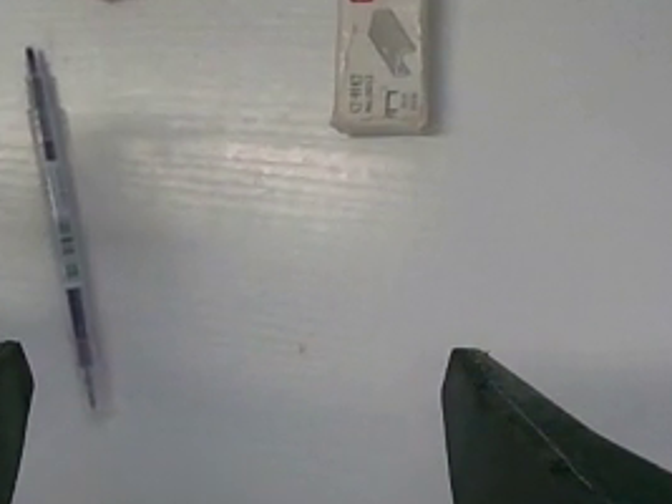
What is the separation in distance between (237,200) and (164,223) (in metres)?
0.029

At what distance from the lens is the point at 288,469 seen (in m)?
0.356

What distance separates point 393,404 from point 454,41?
4.99 inches

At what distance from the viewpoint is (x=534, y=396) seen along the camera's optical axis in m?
0.120

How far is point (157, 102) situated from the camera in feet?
1.186

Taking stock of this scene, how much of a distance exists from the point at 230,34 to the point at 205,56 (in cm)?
1.2

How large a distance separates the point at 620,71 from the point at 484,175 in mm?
55

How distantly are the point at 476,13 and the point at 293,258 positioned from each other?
0.105 m

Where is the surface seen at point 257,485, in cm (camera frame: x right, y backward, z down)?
(-2.9, -35.8, 8.4)

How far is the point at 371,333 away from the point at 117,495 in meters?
0.115

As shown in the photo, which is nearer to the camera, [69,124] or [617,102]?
[617,102]

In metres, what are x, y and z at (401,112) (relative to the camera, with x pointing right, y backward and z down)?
(0.021, -0.330, -0.046)

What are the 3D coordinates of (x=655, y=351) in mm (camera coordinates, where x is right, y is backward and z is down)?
(104, -331, 32)

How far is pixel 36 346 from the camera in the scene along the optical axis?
0.373 metres

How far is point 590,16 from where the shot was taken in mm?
332

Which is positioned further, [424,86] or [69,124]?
[69,124]

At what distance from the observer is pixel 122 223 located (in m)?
0.365

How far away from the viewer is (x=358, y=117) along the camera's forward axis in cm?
33.3

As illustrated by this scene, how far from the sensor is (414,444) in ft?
1.138

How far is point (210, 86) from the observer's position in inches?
14.07
